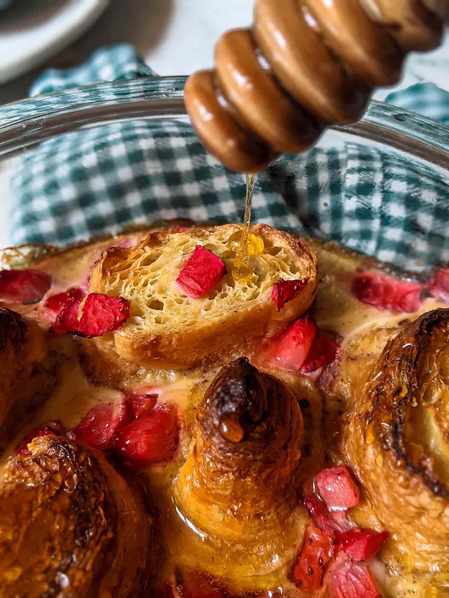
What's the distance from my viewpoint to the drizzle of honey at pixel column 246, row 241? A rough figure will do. I'd say 24 centimetres.
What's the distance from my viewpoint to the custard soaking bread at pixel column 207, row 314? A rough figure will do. I'd say 23 centimetres.
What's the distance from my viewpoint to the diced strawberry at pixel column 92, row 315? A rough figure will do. I'd say 23 centimetres.
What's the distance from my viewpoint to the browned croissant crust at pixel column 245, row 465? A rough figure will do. I'd say 20 centimetres.
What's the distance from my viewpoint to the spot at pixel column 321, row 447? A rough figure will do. I'd say 22 centimetres.
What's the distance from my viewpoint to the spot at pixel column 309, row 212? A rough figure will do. I'd say 28 centimetres.
